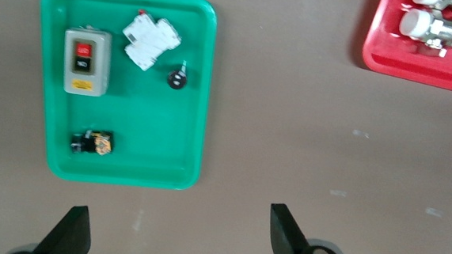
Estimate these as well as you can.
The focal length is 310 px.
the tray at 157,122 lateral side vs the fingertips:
left
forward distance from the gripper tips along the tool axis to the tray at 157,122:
38 centimetres
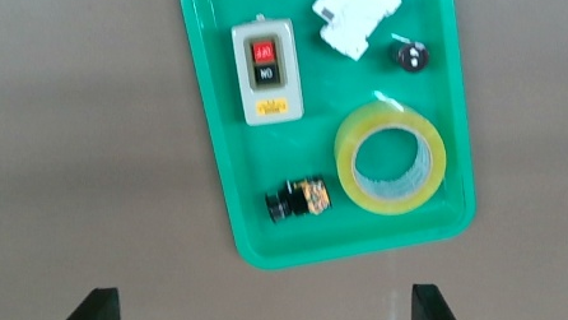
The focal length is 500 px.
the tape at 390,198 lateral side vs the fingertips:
right
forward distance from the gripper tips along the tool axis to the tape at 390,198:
34 centimetres
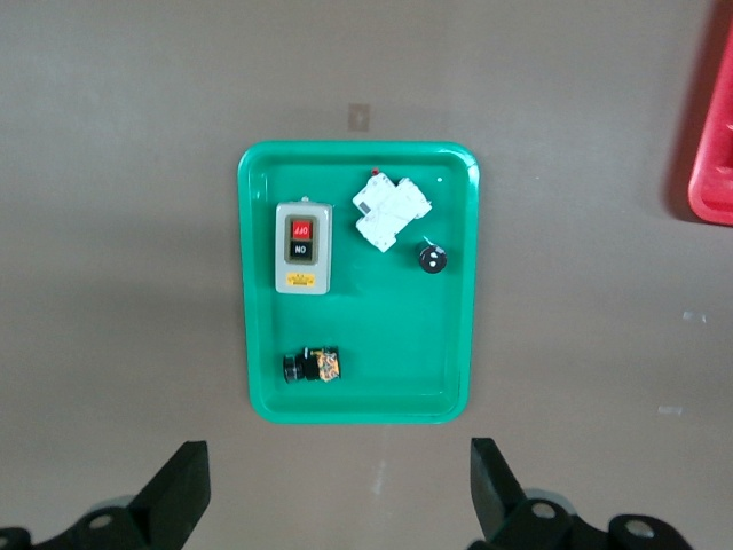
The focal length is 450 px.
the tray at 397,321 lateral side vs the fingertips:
right
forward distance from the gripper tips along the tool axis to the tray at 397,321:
38 centimetres
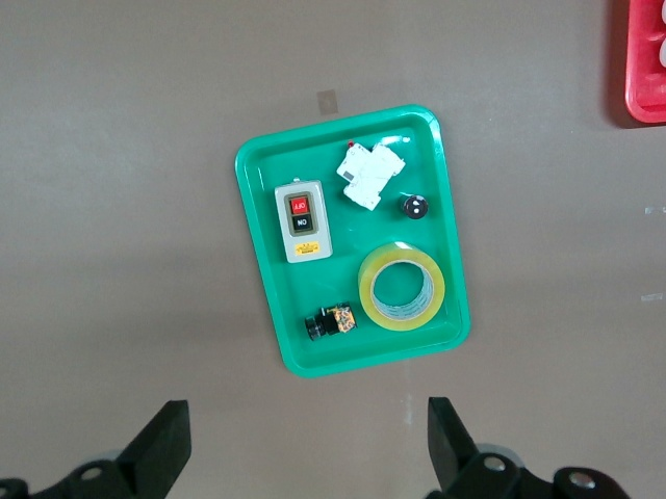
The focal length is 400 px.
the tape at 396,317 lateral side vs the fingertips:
right
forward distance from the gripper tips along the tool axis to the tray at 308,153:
38 centimetres
